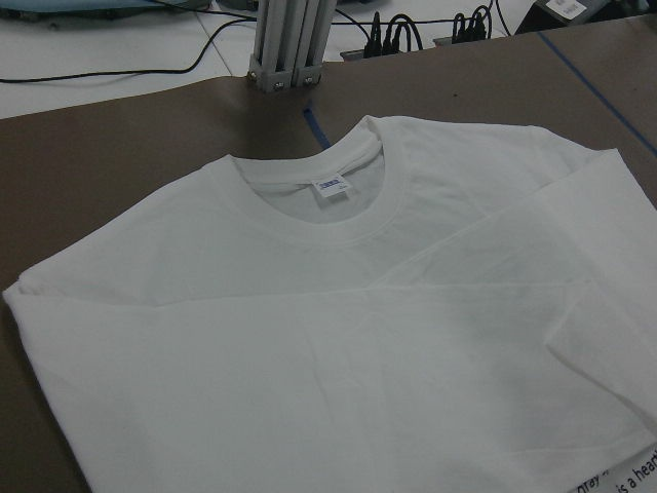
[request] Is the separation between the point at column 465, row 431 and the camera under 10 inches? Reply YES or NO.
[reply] NO
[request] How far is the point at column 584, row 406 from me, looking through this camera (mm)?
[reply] 364 millimeters
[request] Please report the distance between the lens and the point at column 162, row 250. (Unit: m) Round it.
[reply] 0.36 meters
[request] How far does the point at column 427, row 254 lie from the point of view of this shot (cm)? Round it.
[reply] 41 centimeters
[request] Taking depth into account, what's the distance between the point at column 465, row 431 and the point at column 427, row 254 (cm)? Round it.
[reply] 15 centimeters
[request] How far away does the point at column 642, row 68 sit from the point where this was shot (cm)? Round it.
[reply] 68 centimeters
